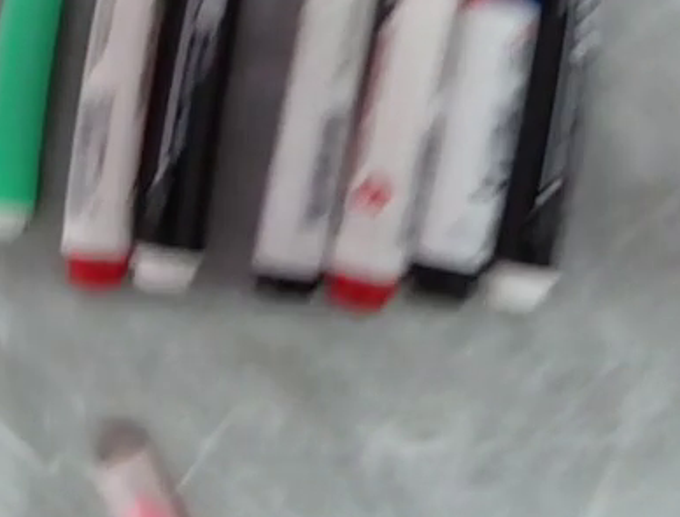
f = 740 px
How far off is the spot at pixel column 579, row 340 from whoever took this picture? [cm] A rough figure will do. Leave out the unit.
17
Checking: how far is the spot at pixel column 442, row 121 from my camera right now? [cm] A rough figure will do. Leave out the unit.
15
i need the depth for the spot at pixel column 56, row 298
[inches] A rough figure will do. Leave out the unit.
7
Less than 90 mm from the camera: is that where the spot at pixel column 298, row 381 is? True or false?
False
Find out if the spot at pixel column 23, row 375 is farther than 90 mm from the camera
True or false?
True
